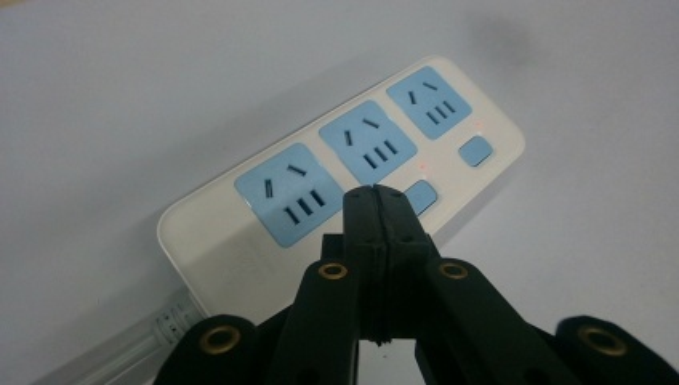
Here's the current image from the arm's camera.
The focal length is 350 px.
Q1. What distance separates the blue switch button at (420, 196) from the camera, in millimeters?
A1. 150mm

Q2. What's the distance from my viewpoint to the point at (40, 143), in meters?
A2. 0.158m

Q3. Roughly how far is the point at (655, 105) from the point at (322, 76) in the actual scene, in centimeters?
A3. 24.5cm

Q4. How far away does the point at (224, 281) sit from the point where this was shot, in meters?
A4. 0.122m

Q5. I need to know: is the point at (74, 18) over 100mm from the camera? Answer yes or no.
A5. yes

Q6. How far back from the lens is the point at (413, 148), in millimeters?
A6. 158mm

